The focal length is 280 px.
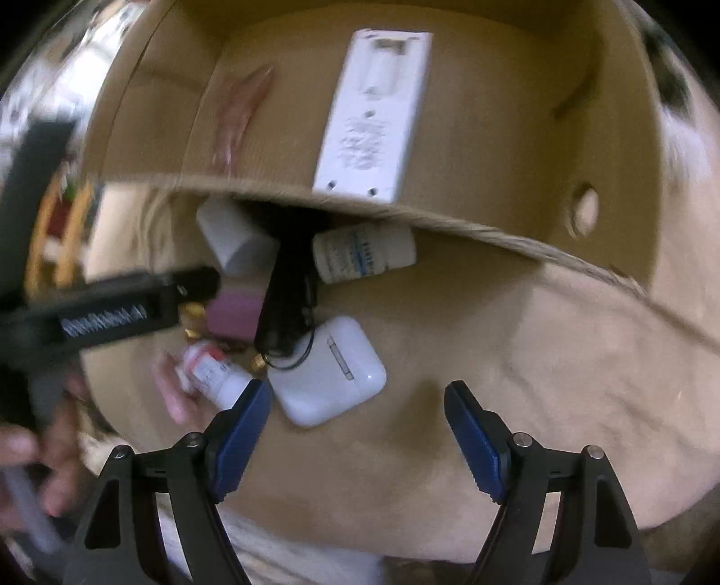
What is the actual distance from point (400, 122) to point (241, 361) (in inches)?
6.08

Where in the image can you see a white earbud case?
(328,371)

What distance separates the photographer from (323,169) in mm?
117

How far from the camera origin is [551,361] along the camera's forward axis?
12.1cm

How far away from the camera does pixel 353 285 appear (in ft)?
0.470

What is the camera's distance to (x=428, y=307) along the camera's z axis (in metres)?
0.136

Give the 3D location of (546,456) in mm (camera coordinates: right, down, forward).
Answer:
(52, 40, 57)

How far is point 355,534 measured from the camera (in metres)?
0.135

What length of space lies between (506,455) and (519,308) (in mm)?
87

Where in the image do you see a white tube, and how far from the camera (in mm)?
(234,243), 121 mm

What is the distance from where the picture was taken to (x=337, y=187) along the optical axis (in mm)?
115

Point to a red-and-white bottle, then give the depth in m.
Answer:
(216, 368), 0.129 m

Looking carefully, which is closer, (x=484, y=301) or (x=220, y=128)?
(x=484, y=301)

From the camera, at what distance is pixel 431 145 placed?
130 mm

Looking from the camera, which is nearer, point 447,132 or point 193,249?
point 447,132

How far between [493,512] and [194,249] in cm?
25.9

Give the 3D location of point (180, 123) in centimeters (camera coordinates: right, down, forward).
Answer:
(-14.6, -15.5, 15.2)

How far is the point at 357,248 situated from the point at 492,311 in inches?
2.93

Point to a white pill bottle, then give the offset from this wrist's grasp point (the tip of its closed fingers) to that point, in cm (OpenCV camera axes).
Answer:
(364, 251), offset (0.2, -6.4, -0.3)

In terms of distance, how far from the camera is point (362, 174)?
0.110 meters

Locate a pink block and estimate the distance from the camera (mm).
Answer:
(234, 315), 127 mm
